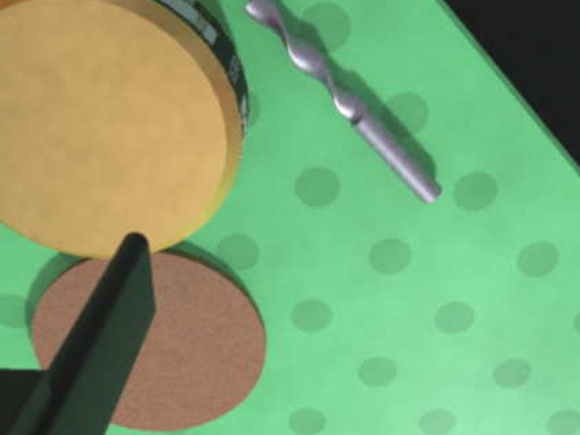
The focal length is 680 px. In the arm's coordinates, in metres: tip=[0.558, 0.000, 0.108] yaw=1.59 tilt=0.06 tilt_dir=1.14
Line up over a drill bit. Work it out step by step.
Drill bit: pixel (347, 102)
Spot straight below the gripper: (350, 75)
Error right in the image ≈ -0.001 m
Error up in the image ≈ -0.007 m
Image right, in the arm's axes = (cos(yaw), sin(yaw)) = (cos(1.59), sin(1.59)) = (-0.019, 1.000)
Image up, in the arm's axes = (-sin(yaw), cos(yaw)) = (-1.000, -0.019)
Move = error right × image right + error up × image up = -0.001 × (-0.019, 1.000) + (-0.007) × (-1.000, -0.019) = (0.007, -0.001) m
New position = tip + move = (0.558, 0.000) + (0.007, -0.001) = (0.565, -0.001) m
Distance to move = √(0.007² + (-0.001)²) = 0.007 m
Lined up to begin with (within 0.02 m)? 0.007 < 0.02, so yes
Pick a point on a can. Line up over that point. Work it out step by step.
Can: pixel (98, 108)
Spot straight below the gripper: (350, 75)
Error right in the image ≈ -0.071 m
Error up in the image ≈ 0.001 m
Image right, in the arm's axes = (cos(yaw), sin(yaw)) = (cos(1.59), sin(1.59)) = (-0.019, 1.000)
Image up, in the arm's axes = (-sin(yaw), cos(yaw)) = (-1.000, -0.019)
Move = error right × image right + error up × image up = -0.071 × (-0.019, 1.000) + 0.001 × (-1.000, -0.019) = (0.000, -0.071) m
New position = tip + move = (0.558, 0.000) + (0.000, -0.071) = (0.558, -0.071) m
Distance to move = √(0.000² + (-0.071)²) = 0.071 m
Lined up to begin with (within 0.02 m)? 0.071 ≥ 0.02, so no
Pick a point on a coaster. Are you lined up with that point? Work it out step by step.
Coaster: pixel (182, 343)
Spot straight below the gripper: (350, 75)
Error right in the image ≈ -0.062 m
Error up in the image ≈ -0.106 m
Image right, in the arm's axes = (cos(yaw), sin(yaw)) = (cos(1.59), sin(1.59)) = (-0.019, 1.000)
Image up, in the arm's axes = (-sin(yaw), cos(yaw)) = (-1.000, -0.019)
Move = error right × image right + error up × image up = -0.062 × (-0.019, 1.000) + (-0.106) × (-1.000, -0.019) = (0.107, -0.060) m
New position = tip + move = (0.558, 0.000) + (0.107, -0.060) = (0.665, -0.060) m
Distance to move = √(0.107² + (-0.060)²) = 0.123 m
Lined up (within 0.02 m)? 0.123 ≥ 0.02, so no
